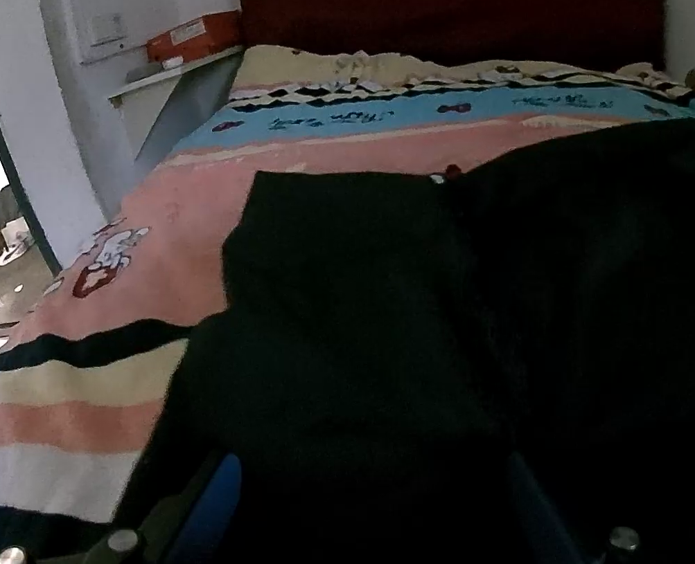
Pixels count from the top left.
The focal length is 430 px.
How far away from the viewer does the orange box at [192, 35] sit? A rough figure will do.
42 inches
depth check: pixel [285, 46] vs pixel [172, 515], which is farther
pixel [285, 46]
Is pixel [346, 4] nearer to the camera than pixel [231, 212], or the other way round?
pixel [231, 212]
If you measured from the camera, would pixel [468, 91] or pixel [172, 194] be closer?
pixel [172, 194]
I want to know how far pixel [468, 91] is from the orange box at [192, 35]. A rough figure will do.
32 inches
